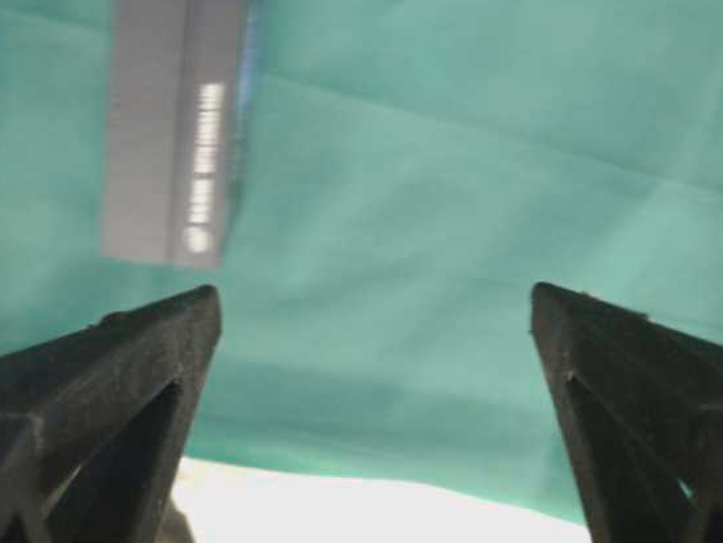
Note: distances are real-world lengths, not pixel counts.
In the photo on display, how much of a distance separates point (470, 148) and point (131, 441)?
1.154 feet

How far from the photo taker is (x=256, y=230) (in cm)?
47.3

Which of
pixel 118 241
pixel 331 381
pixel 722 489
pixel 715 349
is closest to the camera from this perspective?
pixel 722 489

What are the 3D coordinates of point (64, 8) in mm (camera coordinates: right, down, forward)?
(-146, -130, 422)

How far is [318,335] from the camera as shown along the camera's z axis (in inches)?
19.64

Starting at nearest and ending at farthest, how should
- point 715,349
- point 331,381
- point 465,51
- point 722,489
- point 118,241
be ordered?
point 722,489
point 715,349
point 118,241
point 465,51
point 331,381

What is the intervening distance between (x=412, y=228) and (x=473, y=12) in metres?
0.120

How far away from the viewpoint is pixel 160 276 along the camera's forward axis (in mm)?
481

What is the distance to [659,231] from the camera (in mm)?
477

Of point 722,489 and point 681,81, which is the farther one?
point 681,81

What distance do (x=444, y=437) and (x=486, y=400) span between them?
0.036 metres

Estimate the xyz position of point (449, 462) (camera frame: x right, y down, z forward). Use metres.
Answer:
(0.055, 0.120, 0.534)

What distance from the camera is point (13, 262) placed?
474mm

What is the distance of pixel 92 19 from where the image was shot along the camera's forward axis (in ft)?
1.393

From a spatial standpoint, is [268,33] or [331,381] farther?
[331,381]

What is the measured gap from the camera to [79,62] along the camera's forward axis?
43.2cm

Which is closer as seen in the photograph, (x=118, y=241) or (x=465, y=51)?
(x=118, y=241)

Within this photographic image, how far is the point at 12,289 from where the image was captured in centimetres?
48.0

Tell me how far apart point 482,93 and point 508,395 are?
7.27 inches

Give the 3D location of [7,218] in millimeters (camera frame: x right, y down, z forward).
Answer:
(-191, -29, 463)

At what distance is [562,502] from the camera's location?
0.547m

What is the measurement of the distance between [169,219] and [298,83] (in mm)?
115

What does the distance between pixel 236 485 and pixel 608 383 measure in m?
0.442
